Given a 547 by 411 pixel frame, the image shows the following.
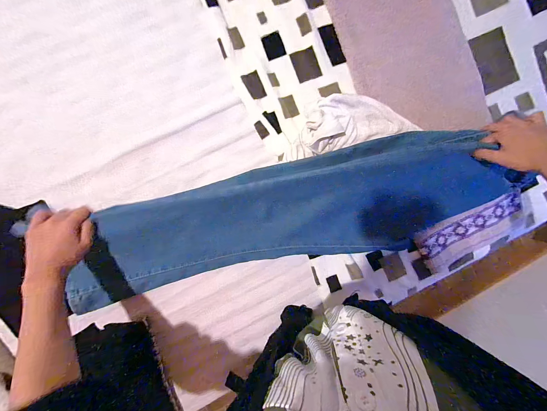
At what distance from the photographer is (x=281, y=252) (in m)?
0.512

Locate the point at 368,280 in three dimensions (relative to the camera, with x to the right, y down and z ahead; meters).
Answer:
(0.205, 0.163, 0.520)

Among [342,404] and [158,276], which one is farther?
[158,276]

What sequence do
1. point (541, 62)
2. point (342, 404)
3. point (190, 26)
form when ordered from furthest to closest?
point (541, 62) > point (190, 26) > point (342, 404)

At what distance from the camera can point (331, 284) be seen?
510mm

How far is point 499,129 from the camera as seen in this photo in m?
0.413

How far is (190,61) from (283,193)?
320 millimetres

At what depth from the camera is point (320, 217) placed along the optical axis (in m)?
0.507

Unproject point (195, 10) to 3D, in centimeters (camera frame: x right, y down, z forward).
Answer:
(-14.8, -37.0, 46.2)

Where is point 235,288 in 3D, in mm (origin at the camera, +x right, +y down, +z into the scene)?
(-80, 174, 510)

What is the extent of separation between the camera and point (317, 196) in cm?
50.1

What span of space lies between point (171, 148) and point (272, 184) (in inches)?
8.62

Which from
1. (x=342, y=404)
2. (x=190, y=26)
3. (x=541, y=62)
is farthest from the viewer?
(x=541, y=62)

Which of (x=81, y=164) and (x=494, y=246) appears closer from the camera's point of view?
(x=81, y=164)

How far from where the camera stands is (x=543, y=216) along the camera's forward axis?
531 millimetres

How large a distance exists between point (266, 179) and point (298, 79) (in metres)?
0.213

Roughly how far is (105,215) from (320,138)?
0.409m

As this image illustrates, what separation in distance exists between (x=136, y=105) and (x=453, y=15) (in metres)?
0.685

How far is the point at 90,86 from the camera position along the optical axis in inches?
18.47

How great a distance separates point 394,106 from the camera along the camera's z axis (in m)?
0.499

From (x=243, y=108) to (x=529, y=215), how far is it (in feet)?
2.231

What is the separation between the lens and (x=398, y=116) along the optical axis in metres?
0.495

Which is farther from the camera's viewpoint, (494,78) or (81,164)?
(494,78)
